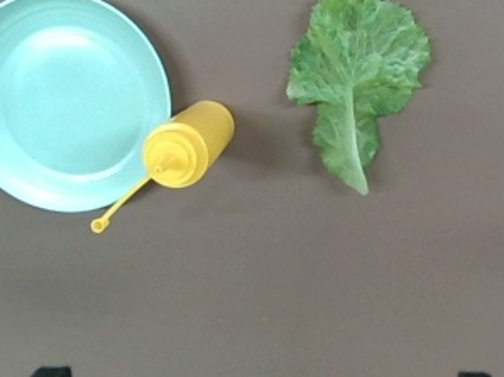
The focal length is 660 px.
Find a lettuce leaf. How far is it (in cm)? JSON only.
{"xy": [361, 56], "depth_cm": 56.9}
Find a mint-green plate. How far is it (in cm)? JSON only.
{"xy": [60, 81], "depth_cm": 59.6}
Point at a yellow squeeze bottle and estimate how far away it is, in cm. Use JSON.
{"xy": [183, 146], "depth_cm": 45.5}
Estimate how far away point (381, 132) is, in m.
0.600
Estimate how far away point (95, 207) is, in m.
0.599
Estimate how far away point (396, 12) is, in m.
0.569
